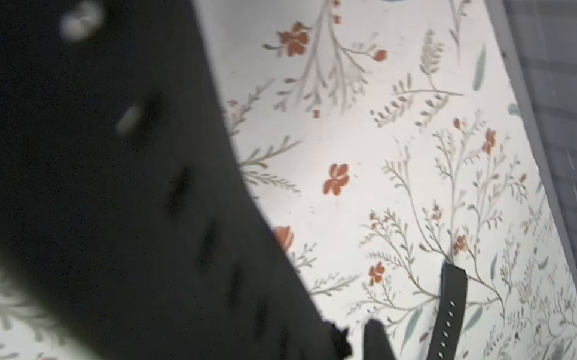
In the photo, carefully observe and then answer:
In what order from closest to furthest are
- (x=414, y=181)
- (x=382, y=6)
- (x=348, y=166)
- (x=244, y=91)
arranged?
(x=244, y=91), (x=382, y=6), (x=348, y=166), (x=414, y=181)

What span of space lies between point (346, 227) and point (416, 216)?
0.200ft

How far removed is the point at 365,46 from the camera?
18.5 centimetres

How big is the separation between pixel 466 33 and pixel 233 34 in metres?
0.153

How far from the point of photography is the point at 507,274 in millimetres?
366

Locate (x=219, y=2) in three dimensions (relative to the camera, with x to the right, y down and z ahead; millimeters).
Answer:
(-24, -61, 143)

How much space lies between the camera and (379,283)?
0.252 metres

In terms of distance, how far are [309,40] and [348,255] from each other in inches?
4.51

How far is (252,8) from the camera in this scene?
15.0cm

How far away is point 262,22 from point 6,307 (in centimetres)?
11.9

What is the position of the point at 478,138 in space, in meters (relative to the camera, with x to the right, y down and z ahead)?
(0.135, -0.028, 0.268)

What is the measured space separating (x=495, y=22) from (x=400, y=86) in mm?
101

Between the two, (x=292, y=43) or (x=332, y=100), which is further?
(x=332, y=100)

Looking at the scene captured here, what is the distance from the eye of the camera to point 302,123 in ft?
0.593

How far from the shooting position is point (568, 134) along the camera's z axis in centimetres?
34.0

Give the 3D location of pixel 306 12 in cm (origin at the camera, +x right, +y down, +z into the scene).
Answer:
(0.8, -6.6, 16.3)

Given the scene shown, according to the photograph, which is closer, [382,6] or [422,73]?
[382,6]

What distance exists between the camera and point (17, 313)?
14.6 cm

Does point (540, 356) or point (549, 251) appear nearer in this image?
point (549, 251)

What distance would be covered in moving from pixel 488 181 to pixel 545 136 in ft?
0.431

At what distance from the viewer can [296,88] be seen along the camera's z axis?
0.566 feet

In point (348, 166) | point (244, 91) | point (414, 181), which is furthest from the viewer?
point (414, 181)

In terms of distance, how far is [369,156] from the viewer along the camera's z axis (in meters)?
0.212
